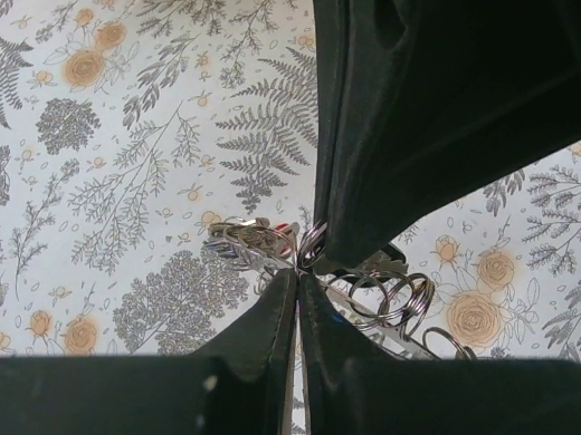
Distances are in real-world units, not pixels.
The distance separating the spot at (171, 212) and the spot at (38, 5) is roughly 0.27 meters.
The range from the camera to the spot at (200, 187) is 0.38 meters.
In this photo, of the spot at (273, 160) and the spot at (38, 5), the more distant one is the spot at (38, 5).
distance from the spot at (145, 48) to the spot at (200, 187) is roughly 0.15 meters
